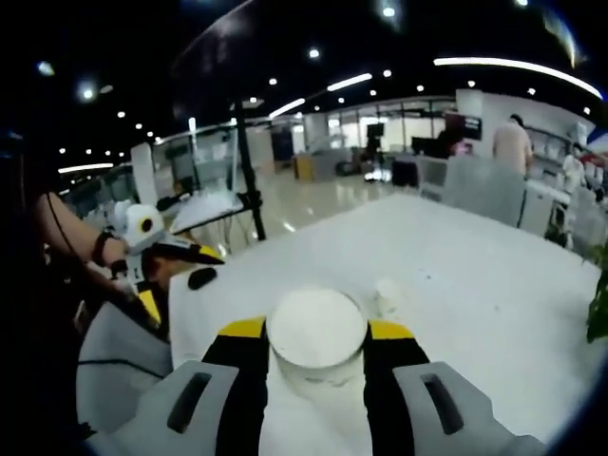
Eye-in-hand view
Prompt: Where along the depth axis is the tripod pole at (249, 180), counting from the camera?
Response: 75.0cm, roughly.

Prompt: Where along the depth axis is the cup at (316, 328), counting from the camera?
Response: 9.3cm, roughly.

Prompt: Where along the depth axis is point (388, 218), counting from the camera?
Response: 78.6cm, roughly.

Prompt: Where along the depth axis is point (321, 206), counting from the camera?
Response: 366.0cm, roughly.

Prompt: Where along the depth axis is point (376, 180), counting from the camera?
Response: 496.7cm, roughly.

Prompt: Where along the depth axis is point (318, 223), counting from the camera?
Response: 80.7cm, roughly.

